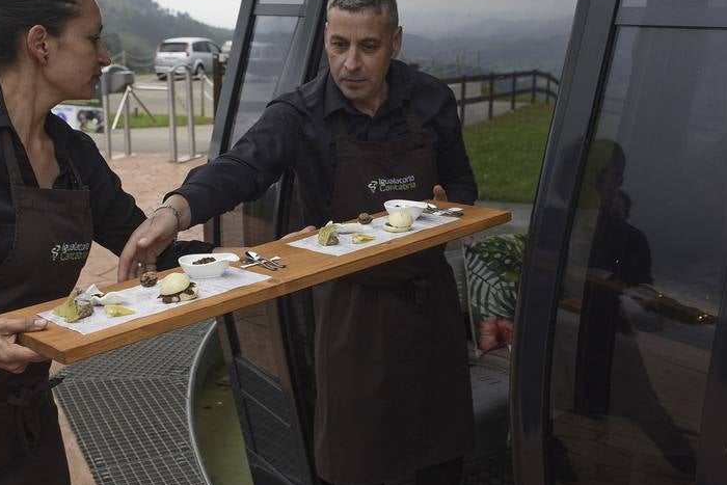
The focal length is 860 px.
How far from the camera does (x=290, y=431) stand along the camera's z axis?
290 cm

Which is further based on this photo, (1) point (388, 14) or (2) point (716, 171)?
(1) point (388, 14)

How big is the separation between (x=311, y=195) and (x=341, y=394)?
613 mm

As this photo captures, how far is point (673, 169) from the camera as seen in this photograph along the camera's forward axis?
1484mm

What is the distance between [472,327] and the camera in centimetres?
389

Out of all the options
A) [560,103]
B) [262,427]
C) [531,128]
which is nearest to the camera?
[560,103]

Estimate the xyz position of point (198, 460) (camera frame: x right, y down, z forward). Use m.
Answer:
(-0.69, 0.92, 3.62)

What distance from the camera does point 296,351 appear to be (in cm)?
280

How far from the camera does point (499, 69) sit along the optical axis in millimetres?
3745

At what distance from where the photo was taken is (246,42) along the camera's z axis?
3.07m

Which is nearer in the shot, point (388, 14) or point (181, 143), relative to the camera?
point (388, 14)

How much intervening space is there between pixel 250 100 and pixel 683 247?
1.88m

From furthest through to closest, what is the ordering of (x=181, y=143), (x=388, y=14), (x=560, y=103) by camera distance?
(x=181, y=143) > (x=388, y=14) > (x=560, y=103)

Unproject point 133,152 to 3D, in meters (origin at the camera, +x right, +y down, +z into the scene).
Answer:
(-3.72, -1.46, 13.90)

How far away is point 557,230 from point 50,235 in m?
1.04

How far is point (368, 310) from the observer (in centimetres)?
258

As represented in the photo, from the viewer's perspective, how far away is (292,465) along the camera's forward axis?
2.98 m

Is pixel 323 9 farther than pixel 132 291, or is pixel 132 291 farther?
pixel 323 9

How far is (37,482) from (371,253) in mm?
908

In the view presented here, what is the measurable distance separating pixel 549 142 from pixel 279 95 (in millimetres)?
1224

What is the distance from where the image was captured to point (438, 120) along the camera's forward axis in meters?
2.79

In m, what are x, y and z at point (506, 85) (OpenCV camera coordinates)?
(0.63, -0.69, 3.79)

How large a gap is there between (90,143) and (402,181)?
3.22ft
